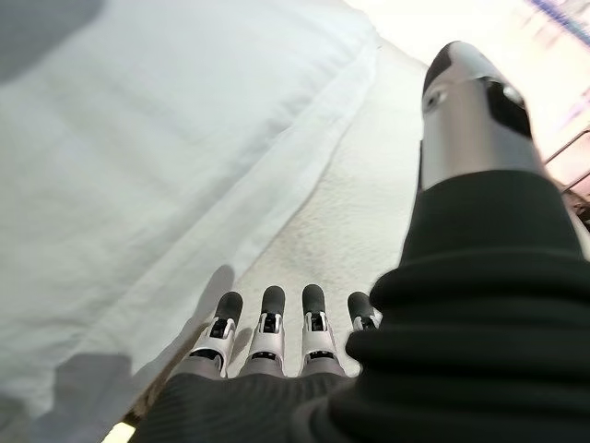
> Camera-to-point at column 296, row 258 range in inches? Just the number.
9.7
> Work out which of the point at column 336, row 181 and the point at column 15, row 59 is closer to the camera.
point at column 15, row 59
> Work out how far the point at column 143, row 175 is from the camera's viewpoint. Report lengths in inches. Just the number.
8.0
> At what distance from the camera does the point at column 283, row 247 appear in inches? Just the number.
9.7
